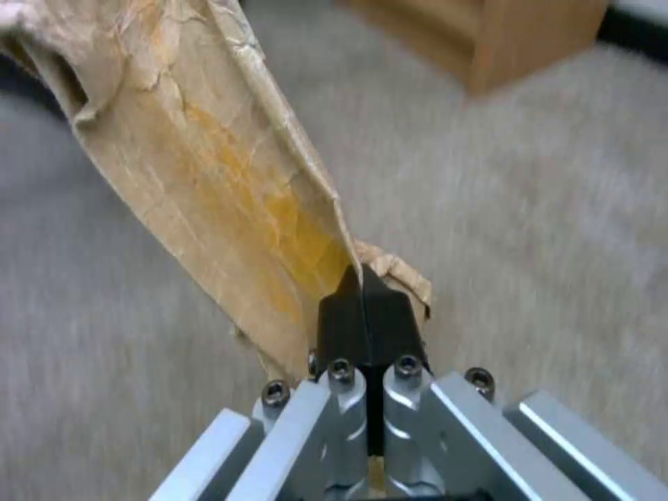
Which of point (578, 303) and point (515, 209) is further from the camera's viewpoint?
point (515, 209)

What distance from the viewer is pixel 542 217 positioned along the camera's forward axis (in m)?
0.367

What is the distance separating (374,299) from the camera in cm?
11.6

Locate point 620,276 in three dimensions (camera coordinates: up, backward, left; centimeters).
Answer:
(-2.0, -31.8, -26.7)

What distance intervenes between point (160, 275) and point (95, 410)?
10.3 cm

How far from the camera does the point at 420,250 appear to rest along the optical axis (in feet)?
1.124

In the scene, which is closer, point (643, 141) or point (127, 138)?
point (127, 138)

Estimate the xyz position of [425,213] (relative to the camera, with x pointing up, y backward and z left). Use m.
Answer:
(0.028, -0.374, -0.100)

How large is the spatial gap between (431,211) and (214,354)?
0.244 metres

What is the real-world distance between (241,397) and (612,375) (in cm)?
28.5

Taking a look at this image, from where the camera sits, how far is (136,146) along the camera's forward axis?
127 mm

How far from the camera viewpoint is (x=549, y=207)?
0.376 meters

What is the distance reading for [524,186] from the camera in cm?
39.8

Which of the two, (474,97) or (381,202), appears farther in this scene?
(474,97)

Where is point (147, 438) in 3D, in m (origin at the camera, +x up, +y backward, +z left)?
(-0.101, -0.240, 0.130)

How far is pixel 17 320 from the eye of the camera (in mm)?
296

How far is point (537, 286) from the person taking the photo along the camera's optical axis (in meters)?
0.313

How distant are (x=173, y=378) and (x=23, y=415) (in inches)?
4.08

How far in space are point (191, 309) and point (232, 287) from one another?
0.193 meters

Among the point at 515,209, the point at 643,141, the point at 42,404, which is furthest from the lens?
the point at 643,141

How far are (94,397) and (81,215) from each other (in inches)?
7.57

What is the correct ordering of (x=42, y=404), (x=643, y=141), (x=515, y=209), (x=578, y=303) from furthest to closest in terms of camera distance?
1. (x=643, y=141)
2. (x=515, y=209)
3. (x=578, y=303)
4. (x=42, y=404)

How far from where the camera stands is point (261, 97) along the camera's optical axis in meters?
0.123
